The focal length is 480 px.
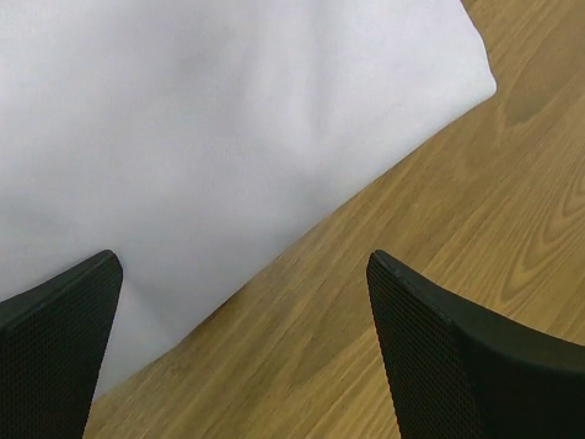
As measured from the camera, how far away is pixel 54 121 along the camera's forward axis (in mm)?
132

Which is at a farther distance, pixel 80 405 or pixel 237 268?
pixel 237 268

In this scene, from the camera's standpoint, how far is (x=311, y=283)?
191 millimetres

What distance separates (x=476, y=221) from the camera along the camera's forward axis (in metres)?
0.234

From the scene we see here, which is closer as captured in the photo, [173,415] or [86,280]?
[86,280]

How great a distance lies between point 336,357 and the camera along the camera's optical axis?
20.2cm

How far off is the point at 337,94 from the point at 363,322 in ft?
0.317

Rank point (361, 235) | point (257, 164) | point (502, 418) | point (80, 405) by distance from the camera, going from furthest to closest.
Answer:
point (361, 235)
point (257, 164)
point (80, 405)
point (502, 418)

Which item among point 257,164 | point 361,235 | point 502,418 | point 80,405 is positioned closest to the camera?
point 502,418

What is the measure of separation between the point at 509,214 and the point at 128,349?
190 mm

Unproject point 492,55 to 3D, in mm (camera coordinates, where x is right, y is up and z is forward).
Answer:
(93, 76, 226)

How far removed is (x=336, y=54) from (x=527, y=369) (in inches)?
5.03

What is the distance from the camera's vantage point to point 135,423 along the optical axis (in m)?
0.162

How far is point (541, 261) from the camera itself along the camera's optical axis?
0.263m

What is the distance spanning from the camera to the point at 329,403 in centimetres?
20.3

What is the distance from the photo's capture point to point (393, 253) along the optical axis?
0.211 meters

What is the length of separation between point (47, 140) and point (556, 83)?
0.243m

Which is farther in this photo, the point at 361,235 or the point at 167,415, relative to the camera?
the point at 361,235

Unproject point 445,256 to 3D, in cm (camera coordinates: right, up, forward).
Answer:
(7.0, -1.7, 22.7)

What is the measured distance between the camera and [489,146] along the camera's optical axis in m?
0.233

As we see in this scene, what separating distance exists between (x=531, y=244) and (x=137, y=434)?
20.9 cm

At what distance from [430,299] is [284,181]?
74mm

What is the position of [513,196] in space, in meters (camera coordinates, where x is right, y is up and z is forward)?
(0.109, 0.012, 0.245)
